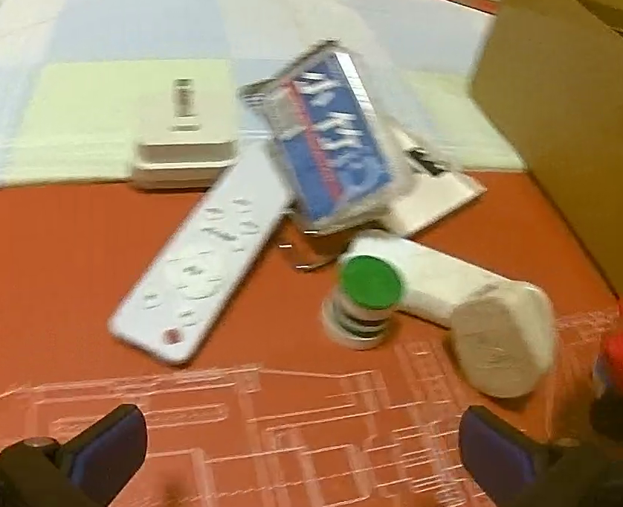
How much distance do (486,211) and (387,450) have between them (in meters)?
0.188

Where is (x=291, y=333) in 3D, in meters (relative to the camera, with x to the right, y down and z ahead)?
(-0.010, 0.037, 0.259)

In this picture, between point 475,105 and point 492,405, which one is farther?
point 475,105

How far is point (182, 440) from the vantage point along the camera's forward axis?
0.211 meters

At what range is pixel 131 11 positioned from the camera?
0.457m

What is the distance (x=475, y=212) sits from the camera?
1.148 feet

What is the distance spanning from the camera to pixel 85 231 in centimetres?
27.8

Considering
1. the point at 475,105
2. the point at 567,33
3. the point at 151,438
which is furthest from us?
the point at 475,105

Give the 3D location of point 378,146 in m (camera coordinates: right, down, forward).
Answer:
(0.032, -0.052, 0.265)

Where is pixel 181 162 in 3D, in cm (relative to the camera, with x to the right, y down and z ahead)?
(-7.3, -5.1, 30.4)

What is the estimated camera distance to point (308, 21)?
19.66 inches

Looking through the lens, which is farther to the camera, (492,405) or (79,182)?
(79,182)

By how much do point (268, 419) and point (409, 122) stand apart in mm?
263

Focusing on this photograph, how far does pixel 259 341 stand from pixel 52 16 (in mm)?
380

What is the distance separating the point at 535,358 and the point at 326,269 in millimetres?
118

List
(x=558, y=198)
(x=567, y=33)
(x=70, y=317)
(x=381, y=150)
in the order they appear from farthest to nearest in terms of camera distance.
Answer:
(x=558, y=198)
(x=567, y=33)
(x=381, y=150)
(x=70, y=317)

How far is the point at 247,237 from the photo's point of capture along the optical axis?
27.4 centimetres

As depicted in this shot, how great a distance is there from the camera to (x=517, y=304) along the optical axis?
22.4 cm

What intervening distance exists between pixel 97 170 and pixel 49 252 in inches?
2.60

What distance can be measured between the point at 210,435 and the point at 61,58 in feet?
1.066

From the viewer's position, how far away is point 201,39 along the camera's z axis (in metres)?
0.438

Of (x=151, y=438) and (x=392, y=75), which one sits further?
(x=392, y=75)

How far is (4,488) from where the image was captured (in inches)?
3.18
